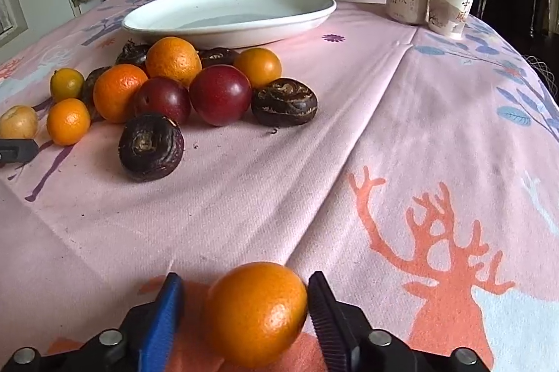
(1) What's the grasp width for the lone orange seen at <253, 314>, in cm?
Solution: Approximately 3.5 cm
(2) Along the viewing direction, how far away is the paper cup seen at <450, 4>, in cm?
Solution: Approximately 27.2 cm
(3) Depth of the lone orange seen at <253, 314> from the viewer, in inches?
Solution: Approximately 3.6 in
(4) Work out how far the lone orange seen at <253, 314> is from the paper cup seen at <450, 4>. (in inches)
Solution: Approximately 17.3 in
